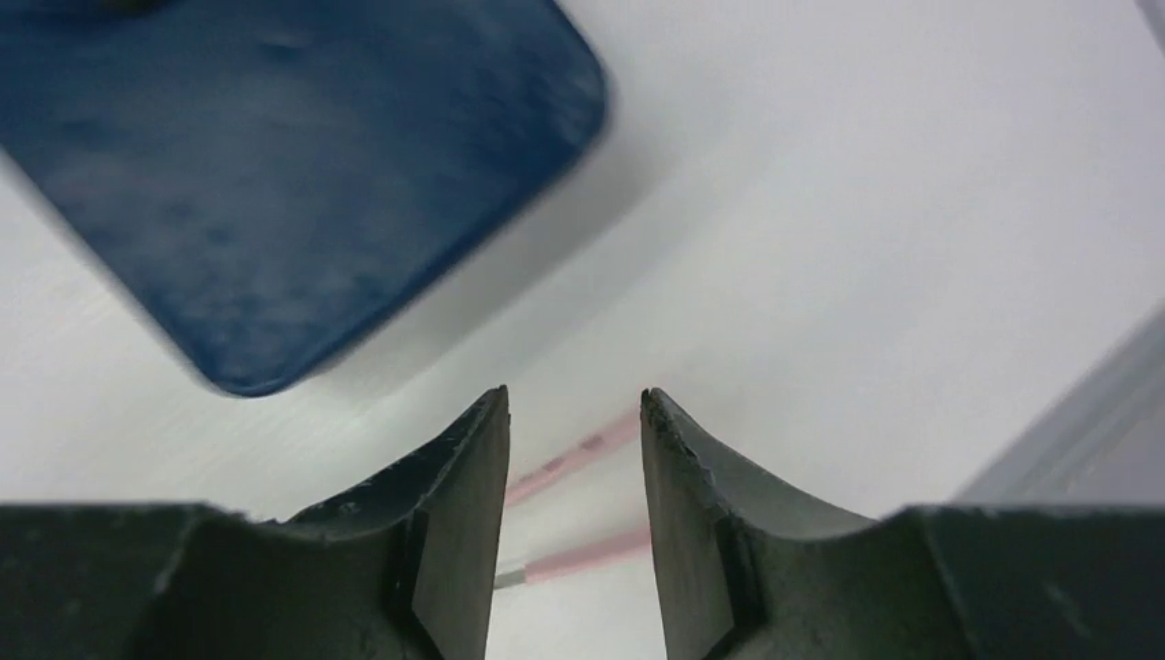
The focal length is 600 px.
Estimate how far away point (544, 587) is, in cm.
29.4
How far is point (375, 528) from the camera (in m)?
0.064
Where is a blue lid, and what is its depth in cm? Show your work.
Pixel: (280, 150)
Endpoints: (47, 197), (532, 197)
Size in the image = 532 - 47 = 485 px
Actual size ≈ 16.1 cm
Depth = focal length · actual size / size in the image = 600 · 16.1 / 485 = 19.9 cm
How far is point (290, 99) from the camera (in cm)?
20.6
